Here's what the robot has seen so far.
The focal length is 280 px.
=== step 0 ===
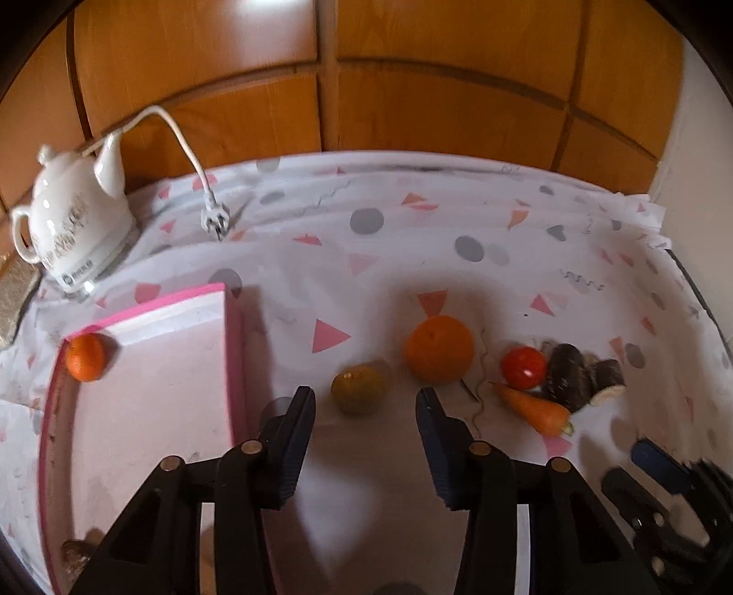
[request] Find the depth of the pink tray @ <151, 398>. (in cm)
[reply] 14 centimeters
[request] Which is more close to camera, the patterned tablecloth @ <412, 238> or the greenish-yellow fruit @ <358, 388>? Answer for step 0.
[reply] The greenish-yellow fruit
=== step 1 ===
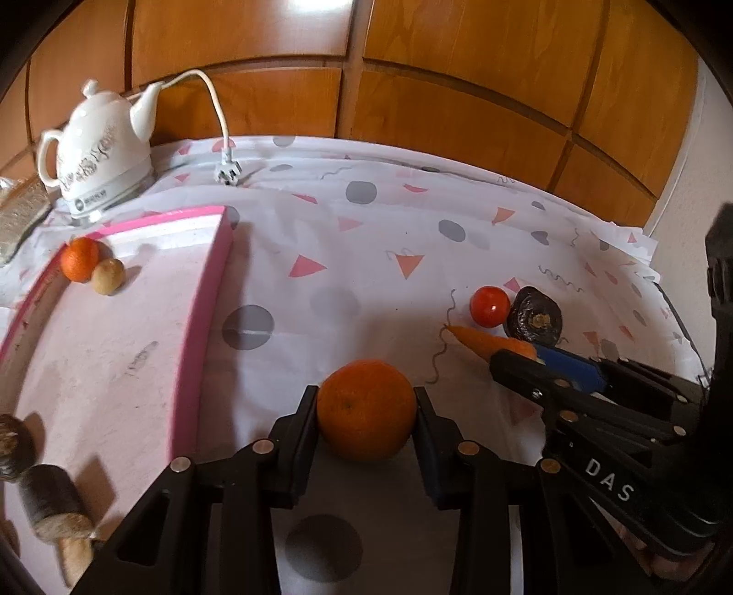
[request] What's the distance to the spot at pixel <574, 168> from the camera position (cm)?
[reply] 35 centimeters
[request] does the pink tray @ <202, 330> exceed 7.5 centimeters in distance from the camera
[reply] Yes
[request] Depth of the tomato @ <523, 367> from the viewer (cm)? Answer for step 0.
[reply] 15 centimeters
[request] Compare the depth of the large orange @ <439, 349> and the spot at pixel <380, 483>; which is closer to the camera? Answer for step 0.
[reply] The spot at pixel <380, 483>
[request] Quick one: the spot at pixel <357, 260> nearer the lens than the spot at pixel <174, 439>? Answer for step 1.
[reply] No
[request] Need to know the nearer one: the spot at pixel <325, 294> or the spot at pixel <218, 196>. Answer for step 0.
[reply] The spot at pixel <325, 294>
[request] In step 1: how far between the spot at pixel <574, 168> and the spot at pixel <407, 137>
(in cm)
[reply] 33 centimeters
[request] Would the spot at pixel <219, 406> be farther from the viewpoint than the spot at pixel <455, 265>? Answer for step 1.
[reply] No
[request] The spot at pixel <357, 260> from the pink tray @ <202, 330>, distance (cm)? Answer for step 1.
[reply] 12 centimeters
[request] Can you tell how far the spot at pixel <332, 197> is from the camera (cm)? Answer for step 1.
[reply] 26 centimeters
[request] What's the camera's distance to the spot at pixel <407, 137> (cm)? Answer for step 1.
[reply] 35 centimeters
